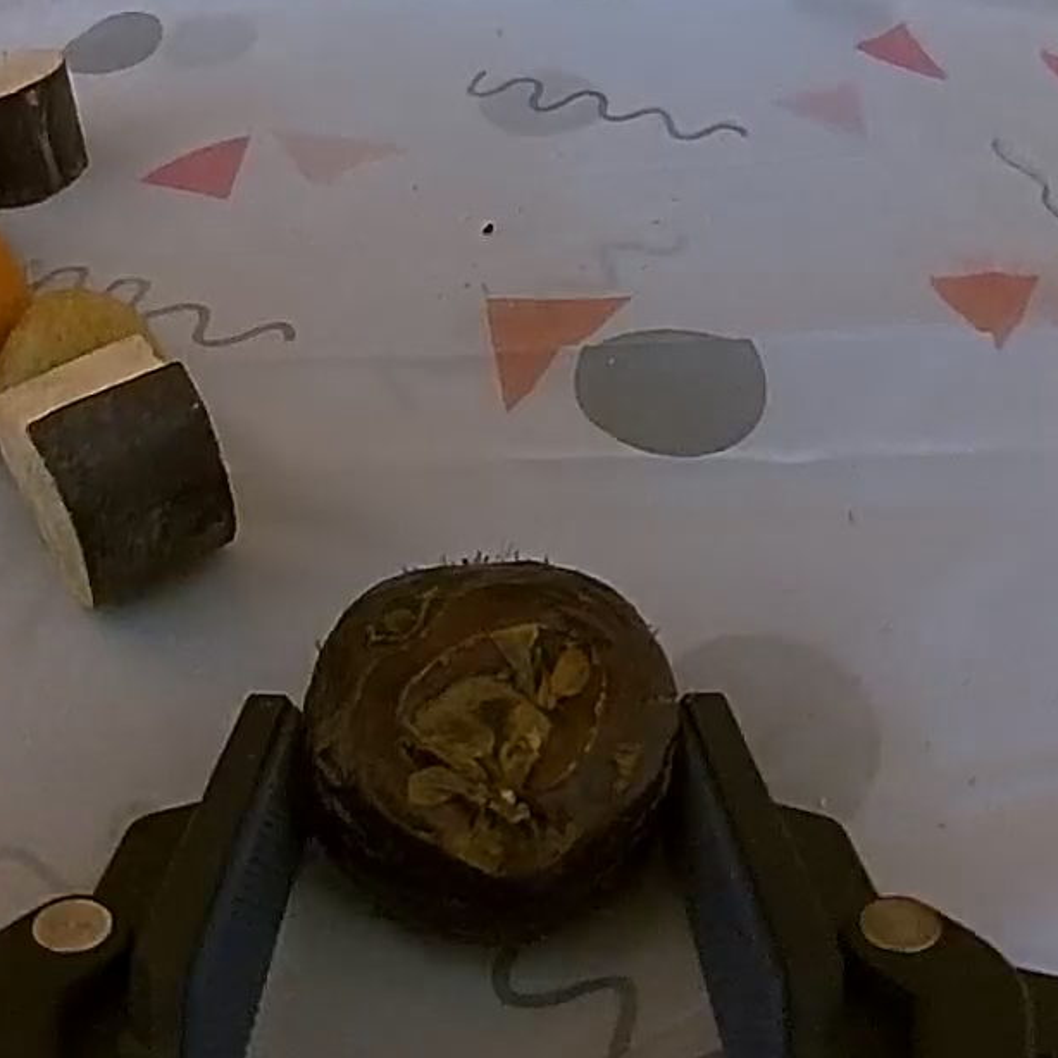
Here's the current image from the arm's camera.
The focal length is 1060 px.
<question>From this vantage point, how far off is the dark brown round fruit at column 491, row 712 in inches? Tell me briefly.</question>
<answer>4.1 inches or so.</answer>
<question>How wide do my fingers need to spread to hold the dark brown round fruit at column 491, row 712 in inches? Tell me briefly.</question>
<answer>Maybe 1.5 inches.</answer>
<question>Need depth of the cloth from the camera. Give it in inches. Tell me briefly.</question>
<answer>Roughly 7.0 inches.</answer>
